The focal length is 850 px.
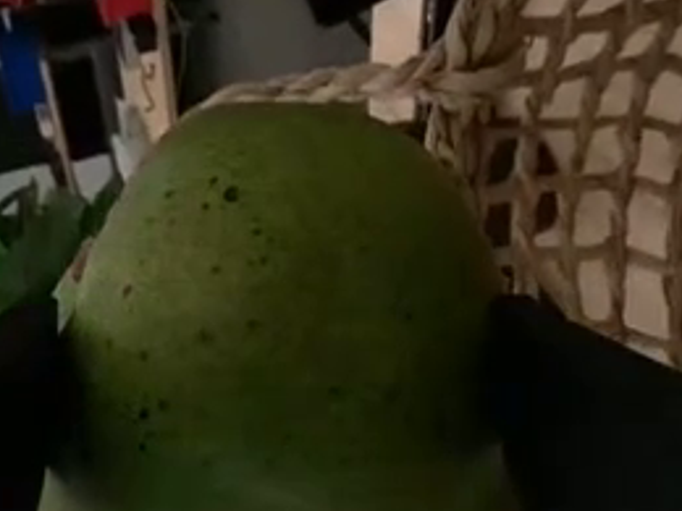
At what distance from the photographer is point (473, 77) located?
0.265 m

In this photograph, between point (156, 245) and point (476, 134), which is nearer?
point (156, 245)

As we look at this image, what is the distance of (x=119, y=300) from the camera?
0.315 feet

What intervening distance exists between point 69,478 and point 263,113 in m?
0.051

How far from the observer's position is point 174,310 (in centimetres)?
9.4

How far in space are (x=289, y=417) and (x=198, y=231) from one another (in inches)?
0.91

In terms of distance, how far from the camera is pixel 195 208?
97mm

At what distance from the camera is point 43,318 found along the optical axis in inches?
3.69

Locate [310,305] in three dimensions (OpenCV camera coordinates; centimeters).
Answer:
(-0.4, 0.5, 9.6)

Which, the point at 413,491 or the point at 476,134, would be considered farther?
the point at 476,134

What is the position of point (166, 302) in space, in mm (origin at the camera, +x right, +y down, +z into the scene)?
(-20, 5, 94)

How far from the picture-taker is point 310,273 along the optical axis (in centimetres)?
9.6

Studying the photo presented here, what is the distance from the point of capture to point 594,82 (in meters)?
0.298

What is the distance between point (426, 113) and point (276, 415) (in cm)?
19.8

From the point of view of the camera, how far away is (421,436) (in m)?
0.099

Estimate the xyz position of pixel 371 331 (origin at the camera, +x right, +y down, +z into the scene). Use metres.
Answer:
(0.003, 0.008, 0.097)

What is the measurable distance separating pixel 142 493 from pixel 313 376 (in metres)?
0.023

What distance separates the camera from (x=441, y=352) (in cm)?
10.0

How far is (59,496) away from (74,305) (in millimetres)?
23

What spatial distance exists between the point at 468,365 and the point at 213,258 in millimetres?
32
